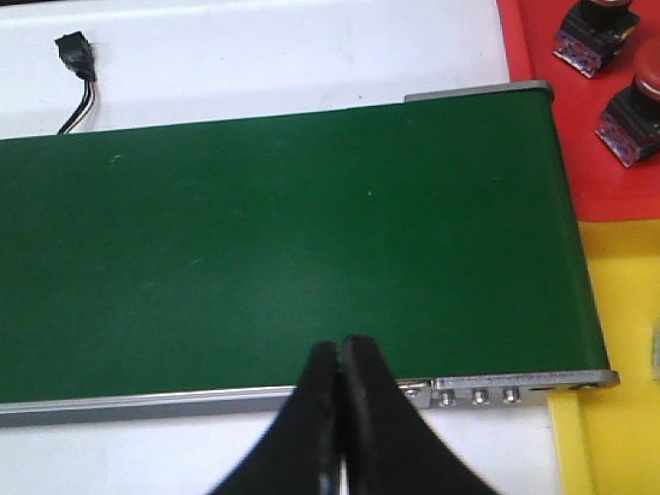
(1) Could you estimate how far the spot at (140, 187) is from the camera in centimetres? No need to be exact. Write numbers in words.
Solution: thirty-two centimetres
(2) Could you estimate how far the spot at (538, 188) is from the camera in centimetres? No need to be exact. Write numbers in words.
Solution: twenty-nine centimetres
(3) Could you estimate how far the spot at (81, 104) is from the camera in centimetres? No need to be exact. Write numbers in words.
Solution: forty-three centimetres
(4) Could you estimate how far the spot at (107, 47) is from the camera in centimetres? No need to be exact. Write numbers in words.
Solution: forty-six centimetres
